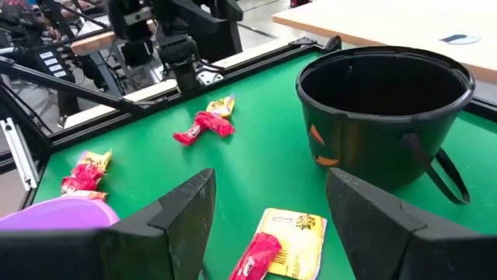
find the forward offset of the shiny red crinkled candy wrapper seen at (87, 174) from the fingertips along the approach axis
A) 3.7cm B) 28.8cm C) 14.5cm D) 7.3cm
B
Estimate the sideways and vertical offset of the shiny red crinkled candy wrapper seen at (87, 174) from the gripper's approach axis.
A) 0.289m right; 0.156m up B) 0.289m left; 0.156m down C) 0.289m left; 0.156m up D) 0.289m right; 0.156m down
B
